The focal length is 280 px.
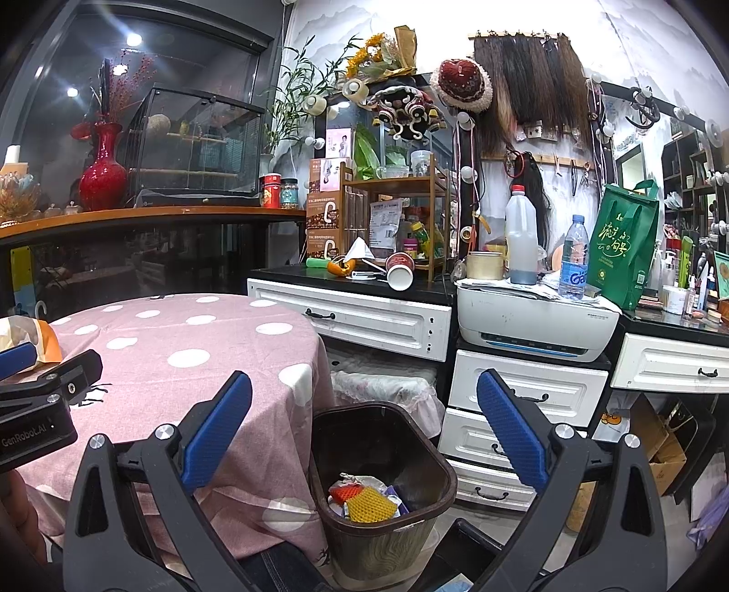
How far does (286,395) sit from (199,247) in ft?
5.685

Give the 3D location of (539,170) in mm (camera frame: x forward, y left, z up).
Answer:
(774, -604, 433)

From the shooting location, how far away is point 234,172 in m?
1.108

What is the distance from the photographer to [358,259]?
0.937 meters

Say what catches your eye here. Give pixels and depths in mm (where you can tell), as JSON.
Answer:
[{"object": "pale wall", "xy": [606, 41]}, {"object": "wooden shelf rack", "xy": [395, 186], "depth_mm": 934}, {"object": "white printer", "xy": [533, 323], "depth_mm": 548}, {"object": "trash bin", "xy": [437, 460], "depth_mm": 392}]

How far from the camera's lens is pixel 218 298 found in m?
0.729

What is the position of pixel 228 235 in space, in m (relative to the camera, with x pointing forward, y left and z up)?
(1.578, 0.861, 0.370)

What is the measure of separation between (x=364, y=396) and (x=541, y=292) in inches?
22.34

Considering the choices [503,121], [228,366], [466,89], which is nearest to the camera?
[228,366]

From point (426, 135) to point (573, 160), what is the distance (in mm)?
596

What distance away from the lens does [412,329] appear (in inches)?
28.72

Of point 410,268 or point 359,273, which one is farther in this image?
point 359,273

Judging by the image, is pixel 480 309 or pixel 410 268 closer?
pixel 480 309

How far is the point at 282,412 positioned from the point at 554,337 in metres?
0.575

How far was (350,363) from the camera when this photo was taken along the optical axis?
0.944 metres

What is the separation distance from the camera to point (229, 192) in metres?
1.035

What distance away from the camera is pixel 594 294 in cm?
52.6

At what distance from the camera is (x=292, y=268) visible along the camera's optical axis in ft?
3.611
